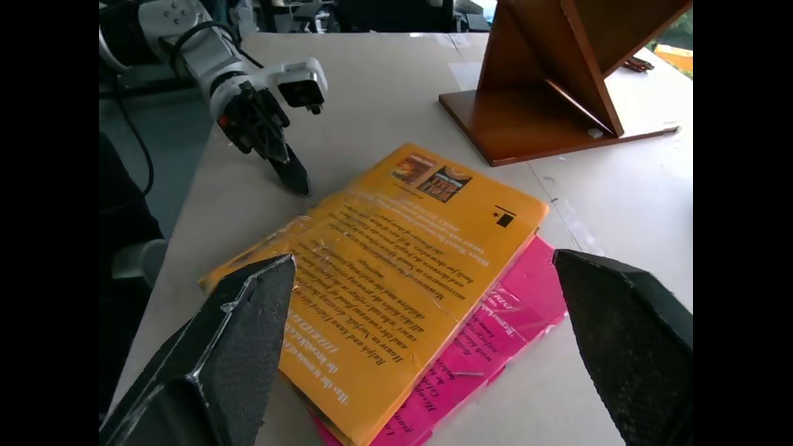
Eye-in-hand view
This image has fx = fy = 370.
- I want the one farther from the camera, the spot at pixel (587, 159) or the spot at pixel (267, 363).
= spot at pixel (587, 159)
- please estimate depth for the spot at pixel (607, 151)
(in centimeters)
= 46.7
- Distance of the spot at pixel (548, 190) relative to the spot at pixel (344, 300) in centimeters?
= 27.7
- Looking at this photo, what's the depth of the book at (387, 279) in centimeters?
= 26.1
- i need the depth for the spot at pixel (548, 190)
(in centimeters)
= 41.0
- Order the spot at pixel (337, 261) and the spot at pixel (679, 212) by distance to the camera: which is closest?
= spot at pixel (337, 261)
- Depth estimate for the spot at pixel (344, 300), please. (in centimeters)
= 25.2
